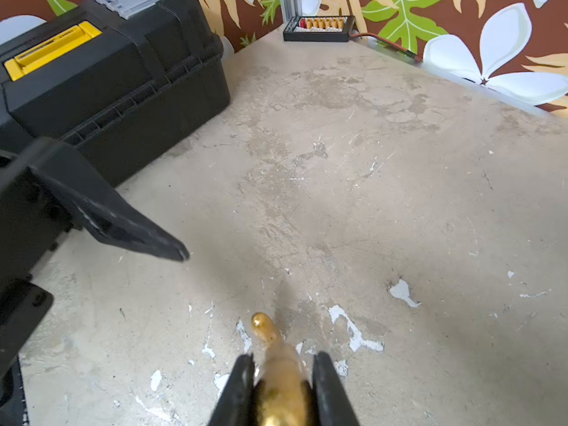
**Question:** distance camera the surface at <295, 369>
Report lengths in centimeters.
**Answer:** about 9 cm

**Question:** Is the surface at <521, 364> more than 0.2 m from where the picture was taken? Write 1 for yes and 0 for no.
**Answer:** 1

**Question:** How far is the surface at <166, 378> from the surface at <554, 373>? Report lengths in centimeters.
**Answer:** about 36 cm

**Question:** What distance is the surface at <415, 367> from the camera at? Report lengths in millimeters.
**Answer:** about 291 mm

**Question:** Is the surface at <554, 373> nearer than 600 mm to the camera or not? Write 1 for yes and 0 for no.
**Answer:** 1

